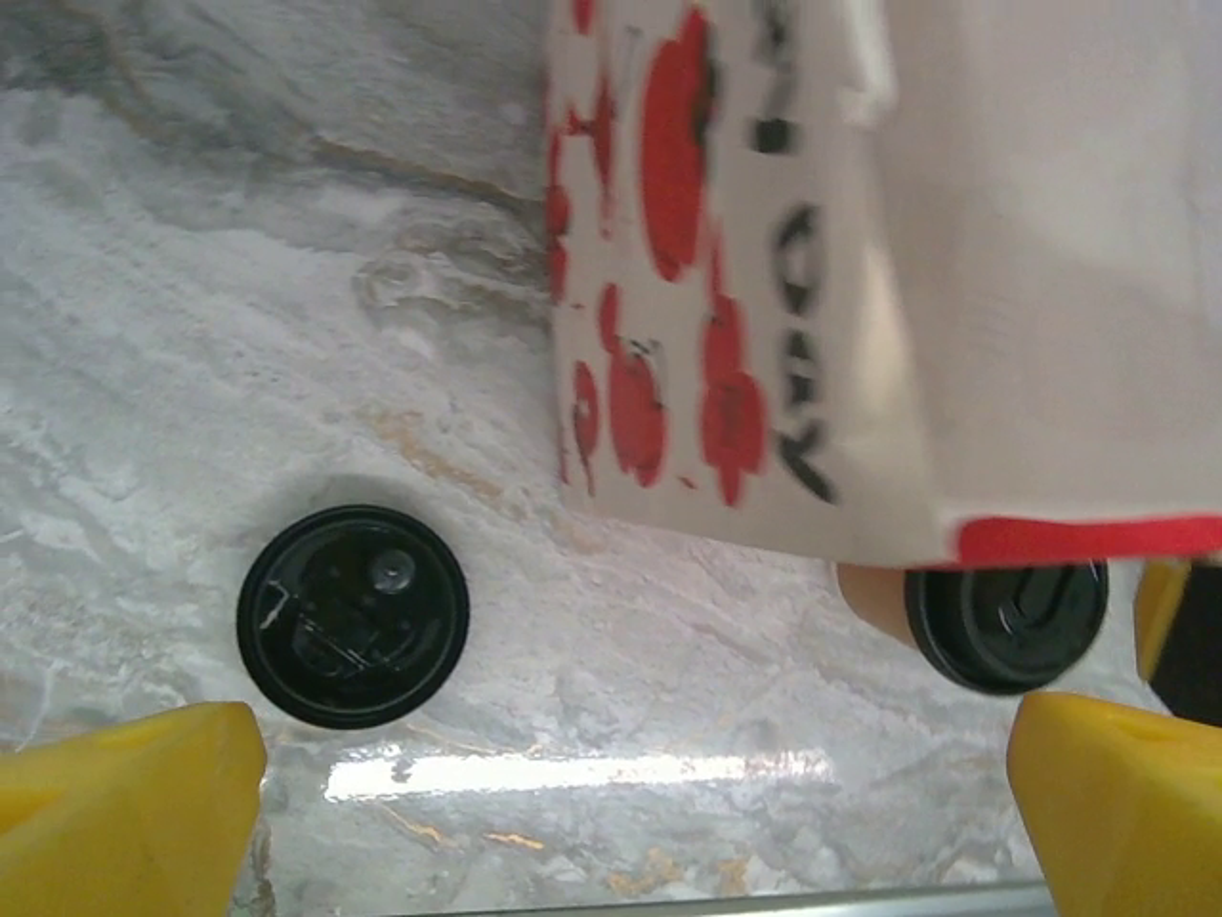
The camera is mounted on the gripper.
Which image direction, right or left, takes a centred tool away from the black lid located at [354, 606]? Format: JSON
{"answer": "right"}
Hooking the black lid and towing it rightward across the picture would take it which way, away from the centre or toward the centre? Format: JSON
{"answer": "toward the centre"}
